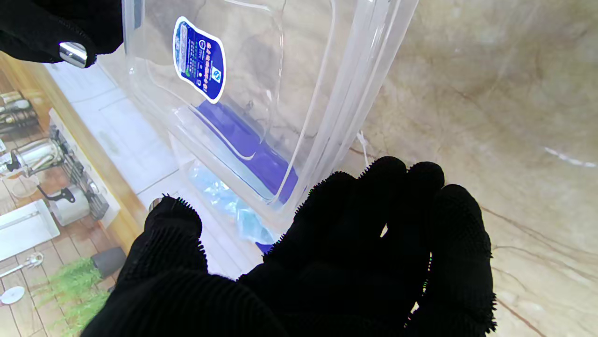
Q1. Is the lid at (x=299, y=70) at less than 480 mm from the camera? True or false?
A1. True.

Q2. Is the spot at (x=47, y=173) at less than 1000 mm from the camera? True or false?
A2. True.

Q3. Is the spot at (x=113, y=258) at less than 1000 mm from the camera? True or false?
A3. True.

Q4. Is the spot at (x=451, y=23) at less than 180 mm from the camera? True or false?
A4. True.

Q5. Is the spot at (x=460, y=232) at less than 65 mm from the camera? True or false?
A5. False.

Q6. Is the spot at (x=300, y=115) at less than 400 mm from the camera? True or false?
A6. True.

